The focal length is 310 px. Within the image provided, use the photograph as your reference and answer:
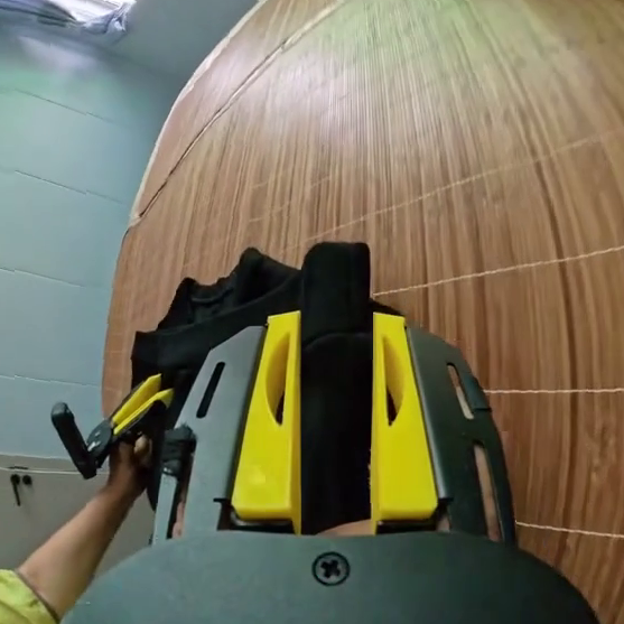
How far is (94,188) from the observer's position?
5.177ft

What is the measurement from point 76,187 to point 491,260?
2144 millimetres

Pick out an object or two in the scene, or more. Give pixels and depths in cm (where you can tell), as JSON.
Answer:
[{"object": "mat", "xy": [584, 234]}, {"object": "black long sleeve", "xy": [213, 301], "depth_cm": 41.8}]

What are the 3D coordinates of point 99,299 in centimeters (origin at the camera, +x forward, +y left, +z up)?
(157.8, 123.0, 8.7)

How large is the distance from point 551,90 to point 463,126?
7.6 centimetres

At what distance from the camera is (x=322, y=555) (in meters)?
0.045

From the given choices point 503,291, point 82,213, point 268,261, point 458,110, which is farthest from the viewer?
point 82,213

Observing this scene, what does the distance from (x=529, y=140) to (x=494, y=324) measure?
5.06 inches

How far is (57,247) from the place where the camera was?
1418mm

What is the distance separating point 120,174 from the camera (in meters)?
1.695

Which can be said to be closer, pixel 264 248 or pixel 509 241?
pixel 509 241

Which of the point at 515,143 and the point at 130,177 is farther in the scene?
the point at 130,177

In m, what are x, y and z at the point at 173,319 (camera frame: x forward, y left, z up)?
(0.513, 0.240, -0.011)

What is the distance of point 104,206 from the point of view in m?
1.626

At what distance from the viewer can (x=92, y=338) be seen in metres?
1.527

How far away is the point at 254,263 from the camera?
336mm

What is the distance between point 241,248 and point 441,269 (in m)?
0.290

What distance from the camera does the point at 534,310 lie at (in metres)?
0.146
